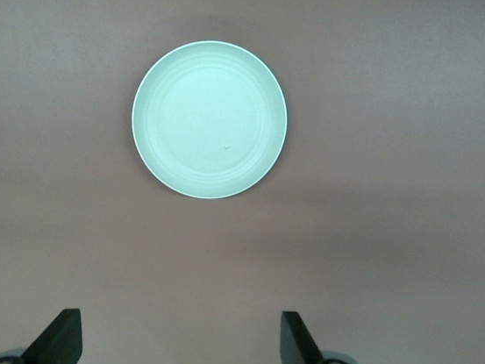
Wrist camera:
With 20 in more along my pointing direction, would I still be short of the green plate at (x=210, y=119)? no
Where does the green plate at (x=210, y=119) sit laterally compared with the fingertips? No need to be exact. right by 0.02 m
